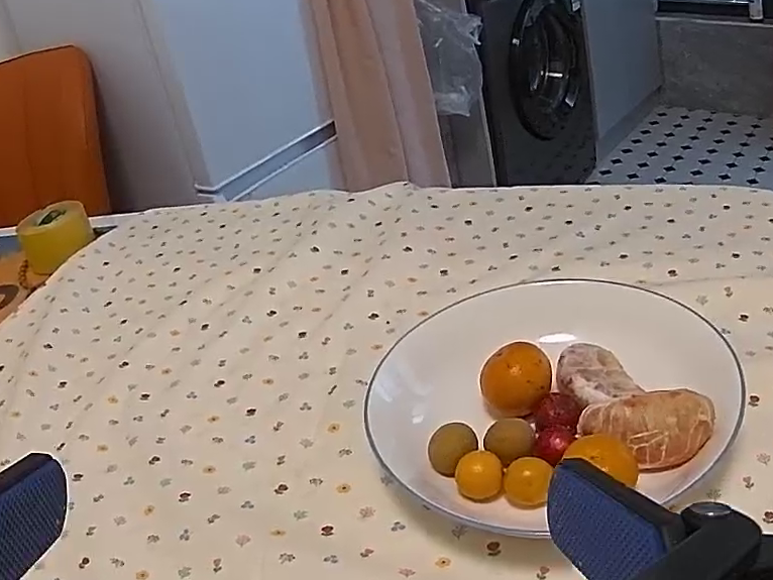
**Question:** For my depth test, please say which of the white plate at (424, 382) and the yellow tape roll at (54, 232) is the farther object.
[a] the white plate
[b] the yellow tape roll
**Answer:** b

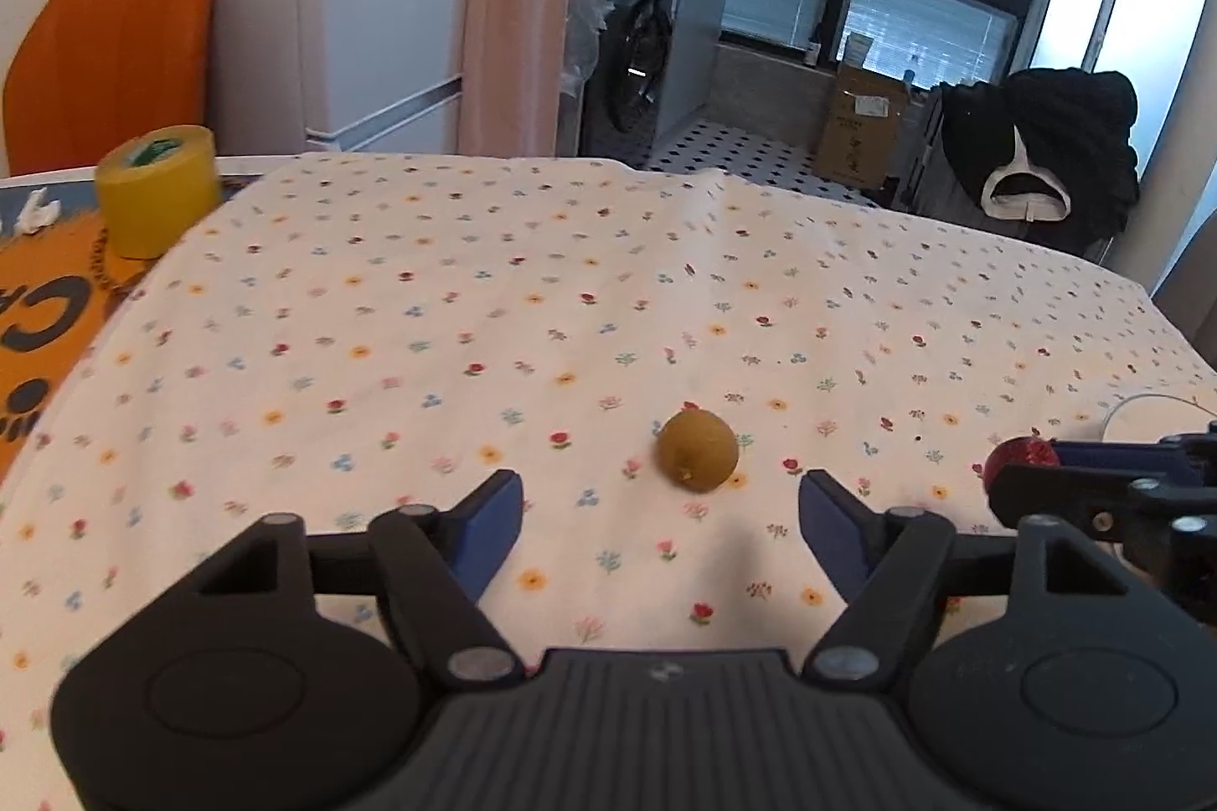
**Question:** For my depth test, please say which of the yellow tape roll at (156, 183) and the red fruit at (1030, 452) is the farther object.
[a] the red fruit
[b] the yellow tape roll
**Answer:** b

